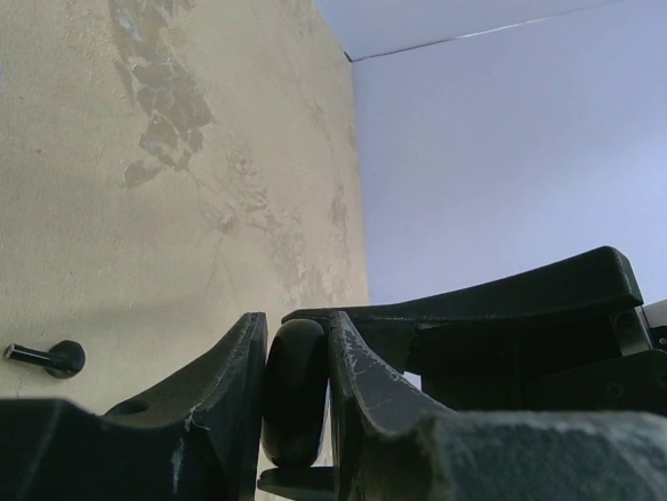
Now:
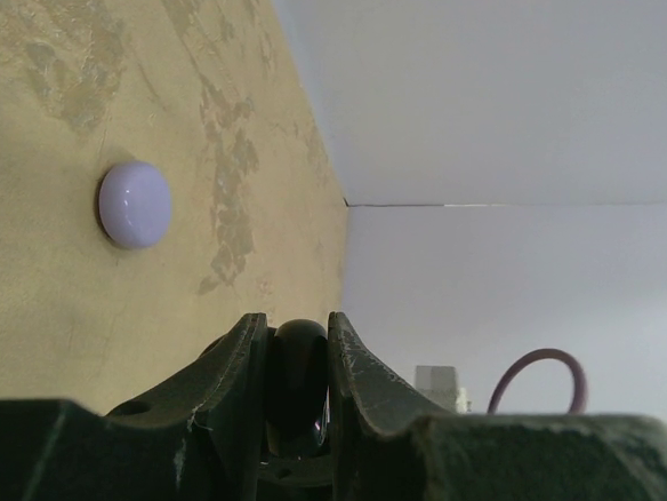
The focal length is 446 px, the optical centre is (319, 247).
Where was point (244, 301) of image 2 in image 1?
[214, 187]
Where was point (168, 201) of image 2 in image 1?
out of view
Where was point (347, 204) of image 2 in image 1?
[350, 58]
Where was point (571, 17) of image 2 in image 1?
out of view
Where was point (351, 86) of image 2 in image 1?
out of view
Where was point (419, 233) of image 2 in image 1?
[440, 77]
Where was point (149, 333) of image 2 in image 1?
[41, 252]
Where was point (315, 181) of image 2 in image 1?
[296, 27]
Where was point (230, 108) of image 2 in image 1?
out of view
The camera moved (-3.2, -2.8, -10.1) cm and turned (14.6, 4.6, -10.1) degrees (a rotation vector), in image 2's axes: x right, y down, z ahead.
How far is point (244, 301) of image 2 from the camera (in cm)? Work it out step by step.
Same point in image 1: (214, 187)
Lens distortion: small
Without the rotation = (214, 187) rotated by (-14.6, -4.6, 10.1) degrees = (179, 280)
Shift in x = 179 - 244 = -65 px
Pixels from centre = 179 - 319 = -140 px
Depth = (focal length · move right - pixels from centre · move ahead) / shift = (446 · (-3.2) - (-140) · (-10.1)) / (-65) = (-1427.2 - 1414) / (-65) = -2841.2 / (-65) = 43.7 cm
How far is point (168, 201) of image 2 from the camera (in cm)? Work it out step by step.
Same point in image 1: out of view, so can't triangulate
Estimated depth ≈ 26.7 cm
